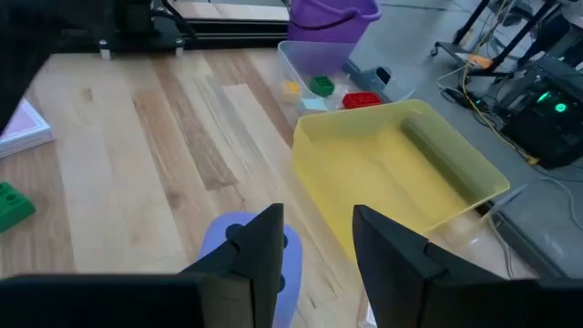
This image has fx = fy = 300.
**For the green brick at [16, 208] to reach the yellow bin at [383, 158], which vertical direction in the image does it need to move?**
up

**The green brick at [16, 208] stays where it is. Does the yellow bin at [383, 158] need to be moved left or right to reach it?**
left

**Is 200 mm of forward travel enough to carry the fingertips beyond the point where they line up with the yellow bin at [383, 158]? Reply YES or NO.**
NO.

**Toward the green brick at [16, 208]: does the yellow bin at [383, 158] go closer to the camera or farther from the camera?**
closer

